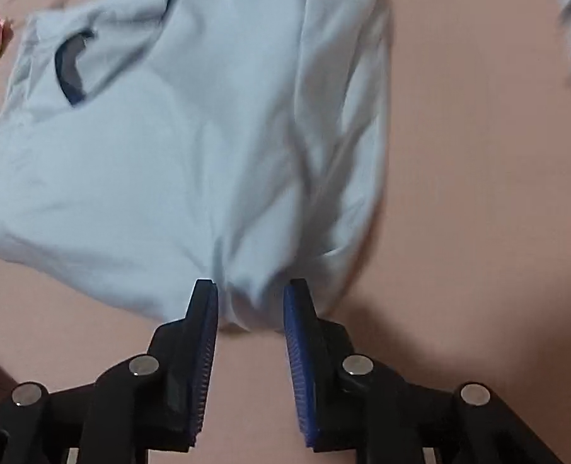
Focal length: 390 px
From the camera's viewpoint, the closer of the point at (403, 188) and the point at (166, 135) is the point at (403, 188).
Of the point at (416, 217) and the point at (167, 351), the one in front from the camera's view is the point at (167, 351).
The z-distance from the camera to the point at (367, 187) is 12cm.
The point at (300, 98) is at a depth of 12cm.
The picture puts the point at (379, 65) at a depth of 13cm.
